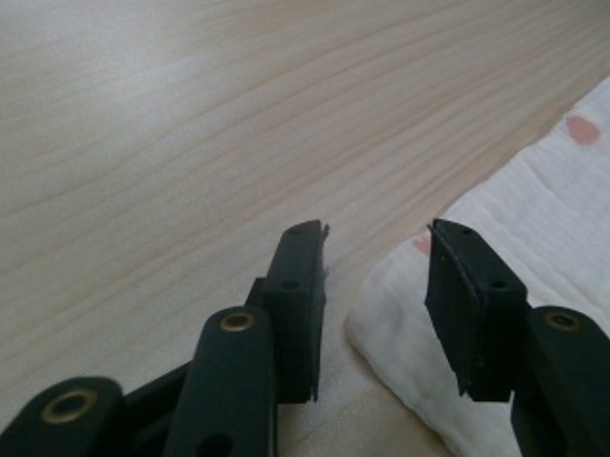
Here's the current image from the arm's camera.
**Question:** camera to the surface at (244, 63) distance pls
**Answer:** 17.5cm

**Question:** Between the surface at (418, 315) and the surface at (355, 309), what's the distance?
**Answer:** 1.9cm

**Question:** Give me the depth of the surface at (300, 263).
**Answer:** 8.3cm

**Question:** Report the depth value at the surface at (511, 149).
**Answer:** 16.6cm

